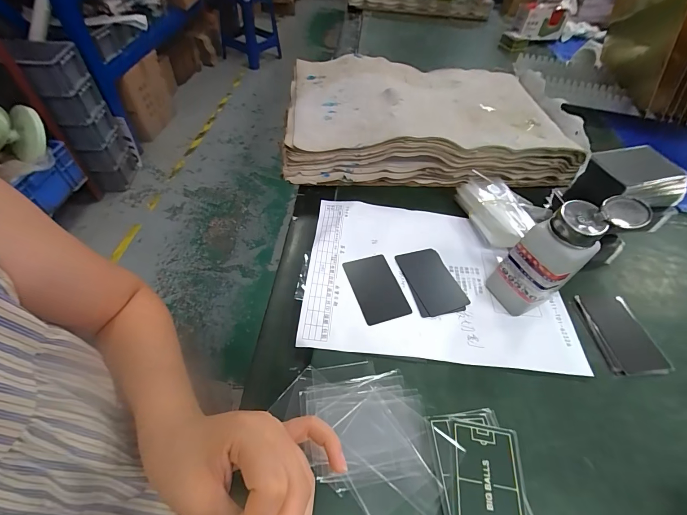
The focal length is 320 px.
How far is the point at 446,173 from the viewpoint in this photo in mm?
472

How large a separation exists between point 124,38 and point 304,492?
2022 millimetres

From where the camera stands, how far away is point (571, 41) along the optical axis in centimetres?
97.9

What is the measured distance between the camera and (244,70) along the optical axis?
2.484 metres

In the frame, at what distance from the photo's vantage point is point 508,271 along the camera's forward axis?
1.116 feet

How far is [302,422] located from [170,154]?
1861 millimetres

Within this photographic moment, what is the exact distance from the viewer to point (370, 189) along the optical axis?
18.76 inches

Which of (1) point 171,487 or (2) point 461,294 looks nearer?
(1) point 171,487

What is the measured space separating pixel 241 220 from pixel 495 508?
1414 mm

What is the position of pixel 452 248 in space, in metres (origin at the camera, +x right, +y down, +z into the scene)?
(0.139, -0.011, 0.410)

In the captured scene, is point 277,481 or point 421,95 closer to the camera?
point 277,481

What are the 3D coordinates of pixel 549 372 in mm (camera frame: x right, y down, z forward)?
(205, 114, 319)

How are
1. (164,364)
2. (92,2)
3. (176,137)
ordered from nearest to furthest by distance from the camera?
(164,364) < (92,2) < (176,137)

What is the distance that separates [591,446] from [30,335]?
1.445 ft

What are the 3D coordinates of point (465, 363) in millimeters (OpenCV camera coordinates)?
(121, 106, 320)

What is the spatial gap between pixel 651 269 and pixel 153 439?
55.2cm

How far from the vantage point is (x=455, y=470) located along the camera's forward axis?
258mm

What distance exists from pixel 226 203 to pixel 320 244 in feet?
4.201

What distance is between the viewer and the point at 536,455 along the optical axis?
275 millimetres

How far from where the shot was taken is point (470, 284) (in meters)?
0.381

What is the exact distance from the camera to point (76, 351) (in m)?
0.240

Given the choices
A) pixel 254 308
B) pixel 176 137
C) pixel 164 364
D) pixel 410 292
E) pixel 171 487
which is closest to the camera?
pixel 171 487

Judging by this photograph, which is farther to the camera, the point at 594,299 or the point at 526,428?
the point at 594,299
